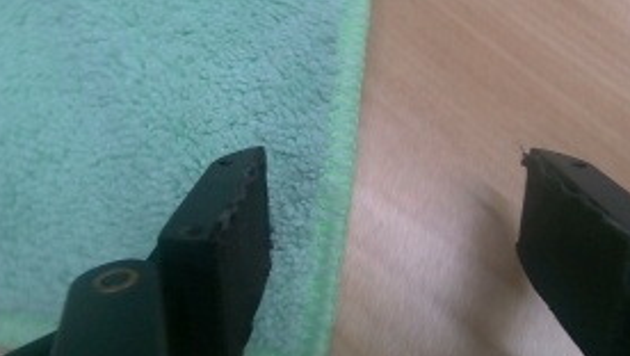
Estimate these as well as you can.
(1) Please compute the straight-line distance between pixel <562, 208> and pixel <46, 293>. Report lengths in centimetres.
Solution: 9.0
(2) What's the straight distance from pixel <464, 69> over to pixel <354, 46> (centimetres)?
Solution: 2.9
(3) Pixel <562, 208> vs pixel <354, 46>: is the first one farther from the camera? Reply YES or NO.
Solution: NO
